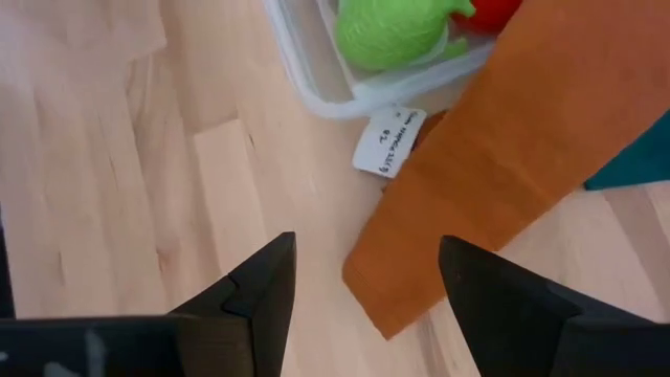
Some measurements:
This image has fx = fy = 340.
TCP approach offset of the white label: 4.6 in.
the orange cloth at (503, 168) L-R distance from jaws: 2.8 in to the right.
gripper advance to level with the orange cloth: 2.4 in.
